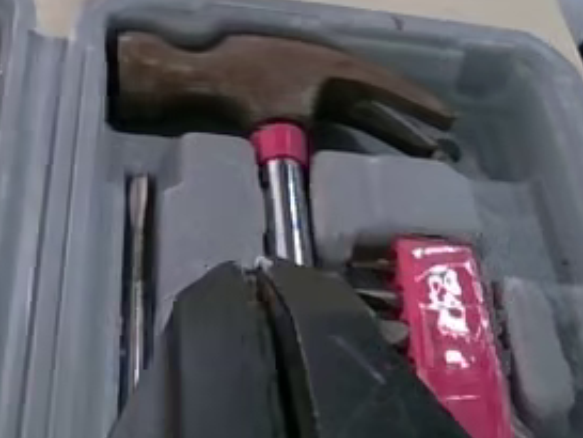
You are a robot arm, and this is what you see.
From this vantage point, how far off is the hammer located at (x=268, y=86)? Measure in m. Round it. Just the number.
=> 0.18
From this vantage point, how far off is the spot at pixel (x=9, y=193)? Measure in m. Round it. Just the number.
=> 0.15
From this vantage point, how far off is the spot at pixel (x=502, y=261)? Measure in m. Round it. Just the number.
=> 0.18
